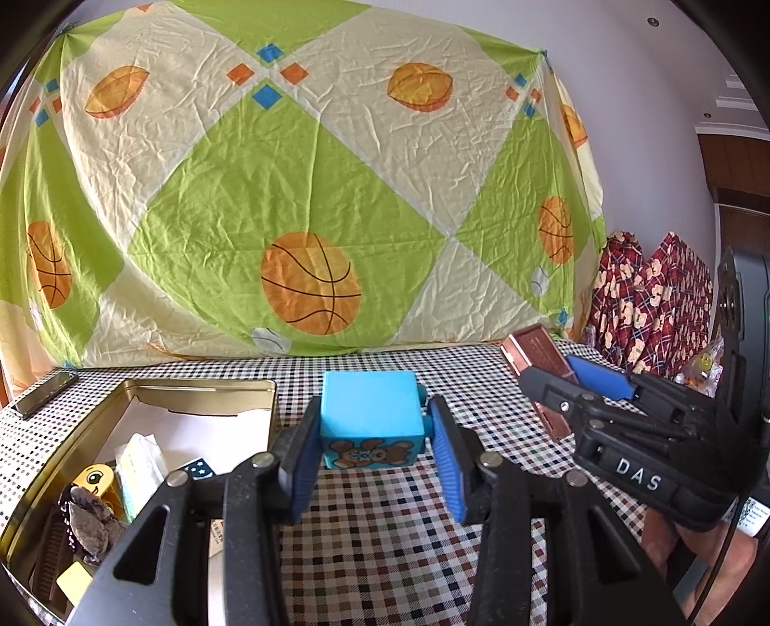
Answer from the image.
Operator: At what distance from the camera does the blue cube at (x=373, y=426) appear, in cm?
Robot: 10.1 cm
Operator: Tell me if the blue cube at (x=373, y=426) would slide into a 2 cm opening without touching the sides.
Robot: no
